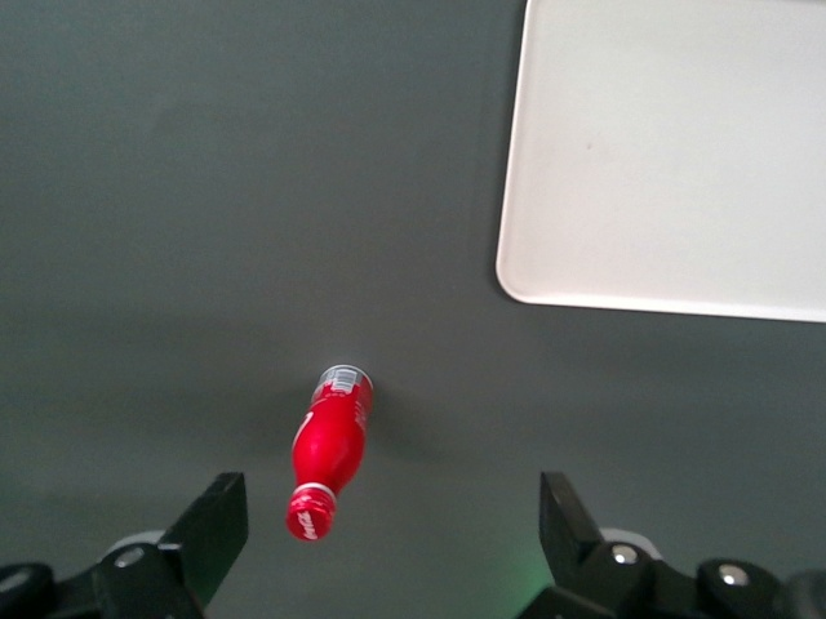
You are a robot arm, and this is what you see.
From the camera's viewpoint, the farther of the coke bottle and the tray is the tray.
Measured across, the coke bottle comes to 5.1cm.
